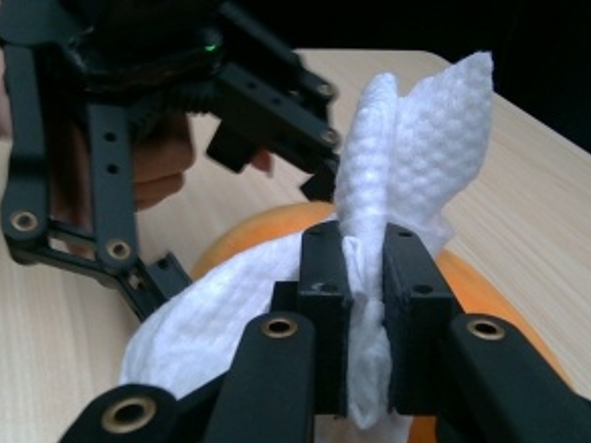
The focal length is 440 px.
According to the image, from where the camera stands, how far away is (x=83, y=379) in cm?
20.0

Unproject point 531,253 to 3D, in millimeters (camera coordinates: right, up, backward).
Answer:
(182, -25, -332)

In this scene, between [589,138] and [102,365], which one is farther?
[589,138]

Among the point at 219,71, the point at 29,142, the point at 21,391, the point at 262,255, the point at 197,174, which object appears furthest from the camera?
the point at 197,174

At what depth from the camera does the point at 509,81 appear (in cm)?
143.9

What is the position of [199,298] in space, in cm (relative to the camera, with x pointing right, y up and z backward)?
(-1.9, -1.5, -8.6)

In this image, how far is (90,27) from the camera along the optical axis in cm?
12.8

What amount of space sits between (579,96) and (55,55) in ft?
5.41

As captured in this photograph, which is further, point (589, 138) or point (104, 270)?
point (589, 138)

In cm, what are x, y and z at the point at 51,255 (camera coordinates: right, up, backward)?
(-6.3, -0.9, -11.7)

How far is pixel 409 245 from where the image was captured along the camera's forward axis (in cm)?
8.9

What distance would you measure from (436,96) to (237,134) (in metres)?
0.09

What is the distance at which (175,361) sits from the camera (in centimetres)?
8.1

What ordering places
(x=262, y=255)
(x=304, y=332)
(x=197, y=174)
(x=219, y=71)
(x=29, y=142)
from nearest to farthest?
(x=304, y=332), (x=262, y=255), (x=29, y=142), (x=219, y=71), (x=197, y=174)

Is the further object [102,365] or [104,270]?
[102,365]

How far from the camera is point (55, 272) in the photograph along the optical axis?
240mm

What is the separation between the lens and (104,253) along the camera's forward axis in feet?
0.37

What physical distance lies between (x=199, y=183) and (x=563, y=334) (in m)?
0.27

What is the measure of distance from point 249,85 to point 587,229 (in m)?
0.35

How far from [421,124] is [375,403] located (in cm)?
6.1

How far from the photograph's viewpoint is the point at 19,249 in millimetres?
113

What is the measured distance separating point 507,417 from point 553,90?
5.447 feet

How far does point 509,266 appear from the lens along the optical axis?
315 millimetres
